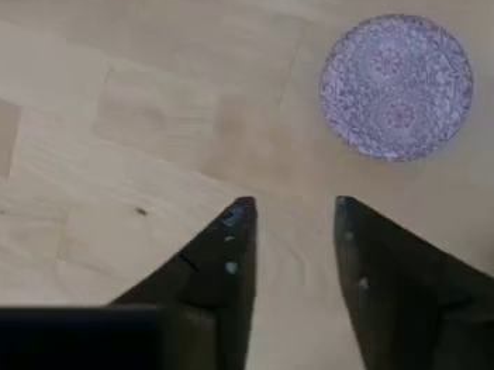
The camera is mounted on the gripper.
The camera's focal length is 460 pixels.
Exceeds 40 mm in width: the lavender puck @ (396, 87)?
yes

